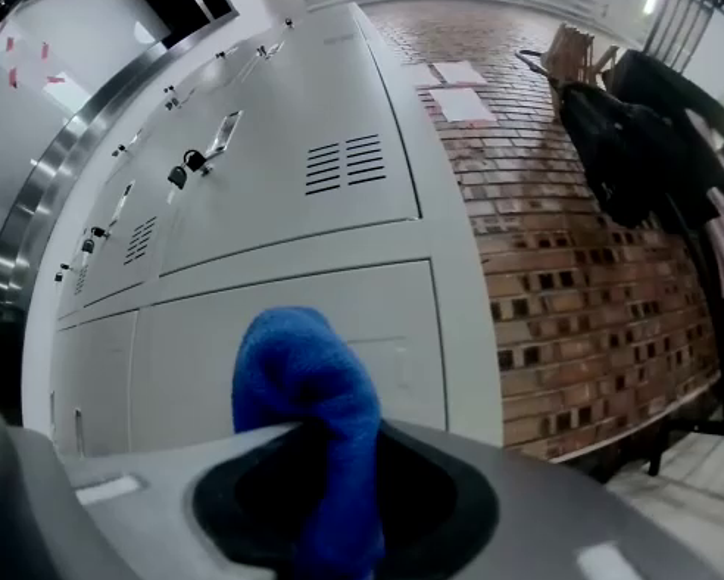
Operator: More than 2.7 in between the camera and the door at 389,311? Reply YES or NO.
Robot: YES.
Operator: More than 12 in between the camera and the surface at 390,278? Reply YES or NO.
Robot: NO.
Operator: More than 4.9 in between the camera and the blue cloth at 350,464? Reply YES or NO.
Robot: NO.
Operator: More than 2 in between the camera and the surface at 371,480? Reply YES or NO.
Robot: YES.
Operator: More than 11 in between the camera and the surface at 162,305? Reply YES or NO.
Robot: NO.
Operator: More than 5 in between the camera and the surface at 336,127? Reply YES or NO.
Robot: YES.
